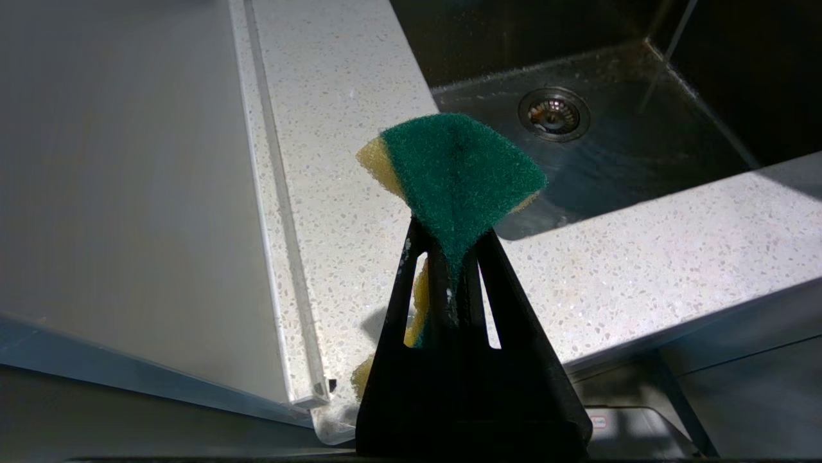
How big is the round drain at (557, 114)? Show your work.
Physical span ≈ 11.6 cm
Edges: (519, 114), (589, 114)
Span in pixels = 589 - 519 = 70 px
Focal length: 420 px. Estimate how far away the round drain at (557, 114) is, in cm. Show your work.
Depth = focal length · physical span / span in pixels = 420 · 11.6 / 70 = 69.6 cm
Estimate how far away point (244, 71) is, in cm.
42.0
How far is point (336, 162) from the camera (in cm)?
37.6
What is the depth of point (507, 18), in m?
0.64
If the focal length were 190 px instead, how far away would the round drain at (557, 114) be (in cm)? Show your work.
Depth = focal length · physical span / span in pixels = 190 · 11.6 / 70 = 31.5 cm
